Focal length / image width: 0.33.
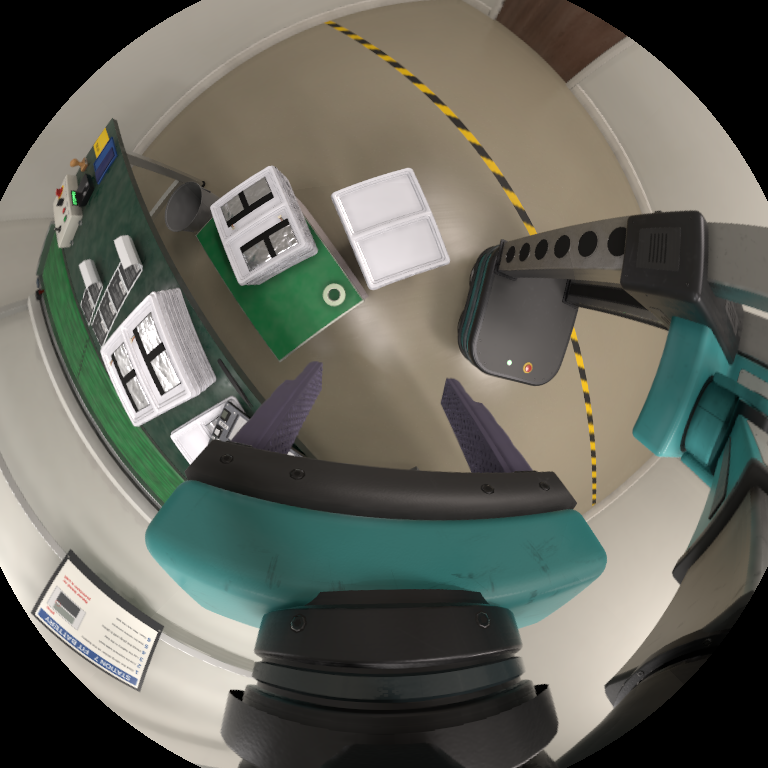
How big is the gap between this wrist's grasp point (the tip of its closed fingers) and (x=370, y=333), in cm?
100.5

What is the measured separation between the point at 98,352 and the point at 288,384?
86.3 cm

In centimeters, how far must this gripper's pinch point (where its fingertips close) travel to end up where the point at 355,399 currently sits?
111.3

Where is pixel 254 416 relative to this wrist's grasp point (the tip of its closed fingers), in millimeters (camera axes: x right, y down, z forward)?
(-62, 16, -96)

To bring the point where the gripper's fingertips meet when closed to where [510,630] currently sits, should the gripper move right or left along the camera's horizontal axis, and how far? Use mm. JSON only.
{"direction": "right", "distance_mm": 25}

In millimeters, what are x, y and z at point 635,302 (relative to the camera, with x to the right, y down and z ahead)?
(772, -250, 485)

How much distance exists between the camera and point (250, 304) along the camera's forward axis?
720 mm

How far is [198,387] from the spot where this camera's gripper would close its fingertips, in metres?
0.406

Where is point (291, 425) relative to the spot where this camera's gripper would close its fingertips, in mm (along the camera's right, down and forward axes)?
(-49, 23, -78)

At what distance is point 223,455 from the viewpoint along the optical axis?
68 mm

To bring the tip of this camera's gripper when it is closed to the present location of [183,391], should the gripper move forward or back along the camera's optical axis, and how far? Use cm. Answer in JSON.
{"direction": "forward", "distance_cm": 18.1}

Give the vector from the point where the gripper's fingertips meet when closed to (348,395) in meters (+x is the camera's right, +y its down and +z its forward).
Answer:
(-0.181, 0.059, 1.091)

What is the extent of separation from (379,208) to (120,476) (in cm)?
131.1

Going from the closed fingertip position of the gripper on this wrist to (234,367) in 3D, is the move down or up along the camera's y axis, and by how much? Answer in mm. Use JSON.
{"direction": "up", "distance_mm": 33}

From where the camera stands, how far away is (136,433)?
20.58 inches

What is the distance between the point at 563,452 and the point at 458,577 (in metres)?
1.982

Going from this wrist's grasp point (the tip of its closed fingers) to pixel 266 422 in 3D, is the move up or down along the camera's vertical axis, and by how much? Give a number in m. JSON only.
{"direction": "down", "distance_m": 0.018}

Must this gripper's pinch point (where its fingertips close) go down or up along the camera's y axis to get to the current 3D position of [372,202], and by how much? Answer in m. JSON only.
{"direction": "up", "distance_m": 0.457}

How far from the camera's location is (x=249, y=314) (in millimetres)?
732

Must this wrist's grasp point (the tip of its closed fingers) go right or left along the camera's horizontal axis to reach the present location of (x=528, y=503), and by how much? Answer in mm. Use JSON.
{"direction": "right", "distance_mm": 46}
